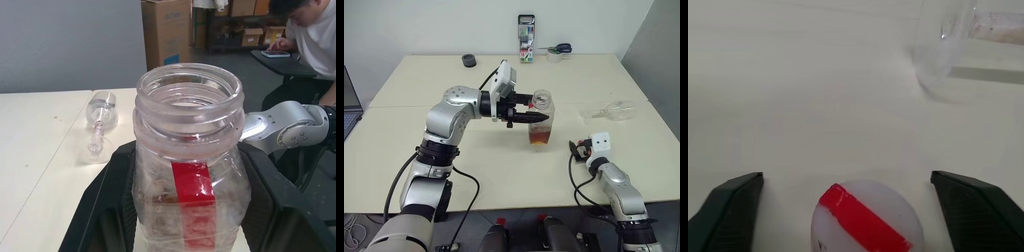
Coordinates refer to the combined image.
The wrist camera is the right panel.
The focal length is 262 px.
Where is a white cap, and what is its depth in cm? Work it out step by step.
Pixel: (867, 241)
Edge pixels: (811, 243), (923, 243)
Size in pixels = 923 − 811 = 112 px
Real size ≈ 3.4 cm
Distance = focal length × real size ÷ size in pixels = 262 × 3.4 ÷ 112 = 8.0 cm
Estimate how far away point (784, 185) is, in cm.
10.9
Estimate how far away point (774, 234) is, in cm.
9.5
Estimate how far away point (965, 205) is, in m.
0.077
